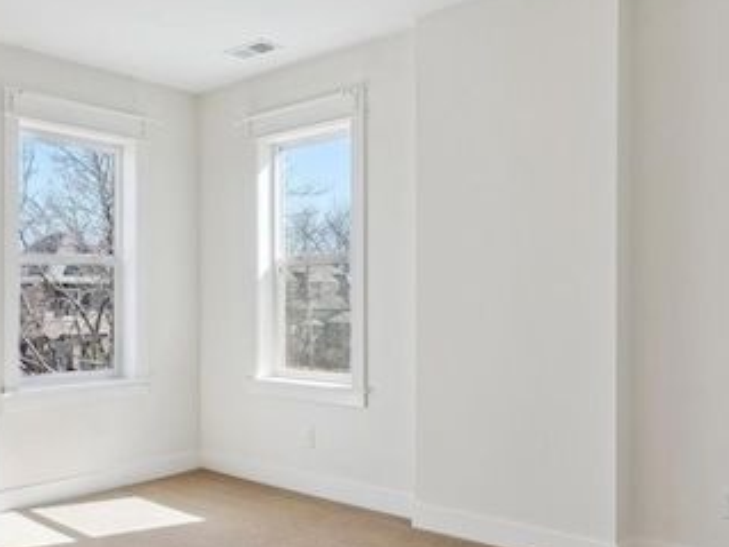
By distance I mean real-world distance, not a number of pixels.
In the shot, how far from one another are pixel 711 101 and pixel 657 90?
0.23 meters

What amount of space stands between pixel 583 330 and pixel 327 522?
1.68 m

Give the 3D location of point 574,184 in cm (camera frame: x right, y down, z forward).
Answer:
(93, -41, 376)

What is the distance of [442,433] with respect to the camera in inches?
163

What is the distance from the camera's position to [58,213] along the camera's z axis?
4.60m

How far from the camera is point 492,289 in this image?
399cm

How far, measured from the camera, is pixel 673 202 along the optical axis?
3.69 metres

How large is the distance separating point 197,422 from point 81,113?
2303 millimetres

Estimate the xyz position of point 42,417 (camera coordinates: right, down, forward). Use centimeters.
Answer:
(-192, 86, 433)

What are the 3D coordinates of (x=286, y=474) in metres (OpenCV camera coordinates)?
(-0.51, 1.29, 4.92)

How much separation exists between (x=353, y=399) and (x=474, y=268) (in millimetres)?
1135

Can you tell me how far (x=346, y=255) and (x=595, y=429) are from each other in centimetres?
178

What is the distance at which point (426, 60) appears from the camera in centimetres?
421

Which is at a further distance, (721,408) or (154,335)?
(154,335)

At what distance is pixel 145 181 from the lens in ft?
16.5

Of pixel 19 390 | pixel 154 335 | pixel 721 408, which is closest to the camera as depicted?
pixel 721 408

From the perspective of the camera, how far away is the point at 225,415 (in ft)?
17.3

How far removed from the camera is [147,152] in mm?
5026

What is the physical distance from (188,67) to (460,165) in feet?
6.28

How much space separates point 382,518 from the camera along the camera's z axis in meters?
4.35

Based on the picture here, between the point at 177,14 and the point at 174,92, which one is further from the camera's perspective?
the point at 174,92

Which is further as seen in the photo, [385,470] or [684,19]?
[385,470]

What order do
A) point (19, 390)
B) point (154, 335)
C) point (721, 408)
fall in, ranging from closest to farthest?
point (721, 408) → point (19, 390) → point (154, 335)
